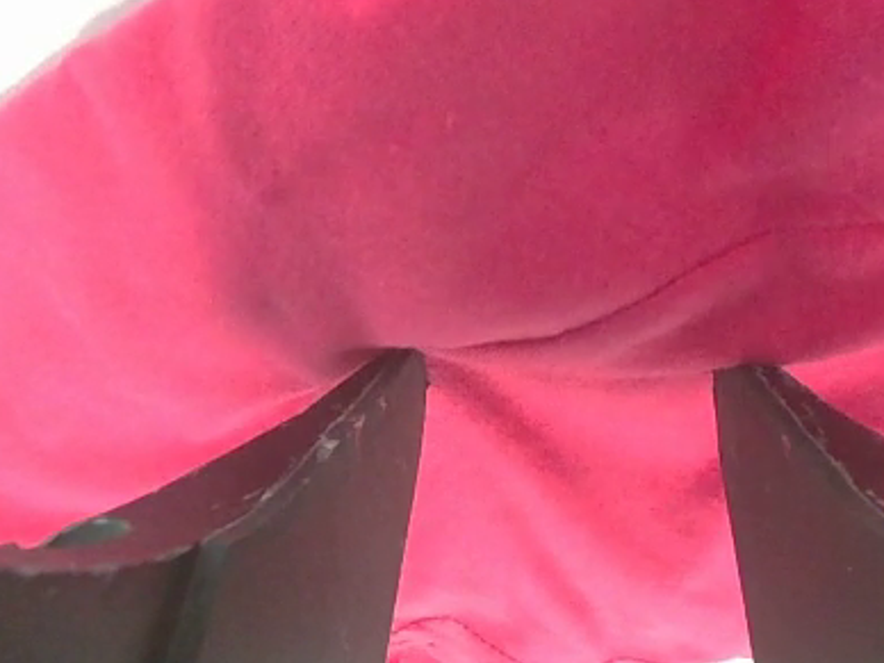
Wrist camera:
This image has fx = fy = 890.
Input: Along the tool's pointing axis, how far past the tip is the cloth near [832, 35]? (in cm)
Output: 1.5 cm
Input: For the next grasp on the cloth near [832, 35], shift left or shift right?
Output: right
